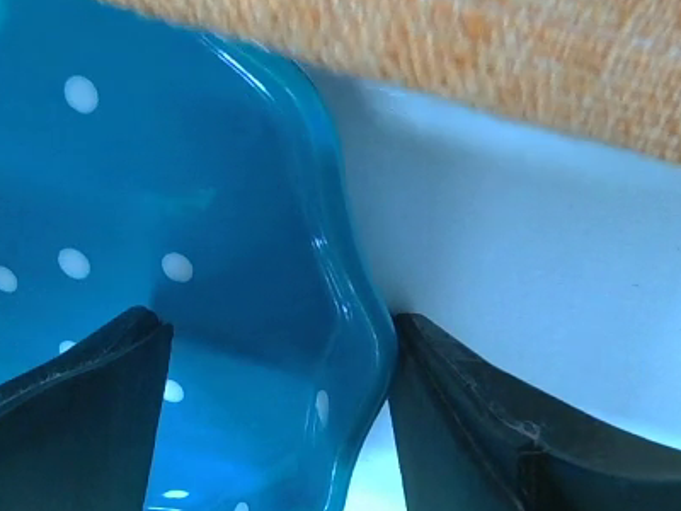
**Question:** Nearer to camera: point (324, 401), or point (135, 77)?
**Answer:** point (135, 77)

**Question:** camera to point (523, 176) distance pls
**Answer:** about 122 mm

**Question:** I want to know how far point (434, 230) is from the camera.
**Answer:** about 131 mm

**Question:** At what distance from the camera does point (183, 459) appear?
**Answer:** about 160 mm

**Question:** Which is farther away in this picture, point (91, 377) or point (538, 150)?
**Answer:** point (538, 150)

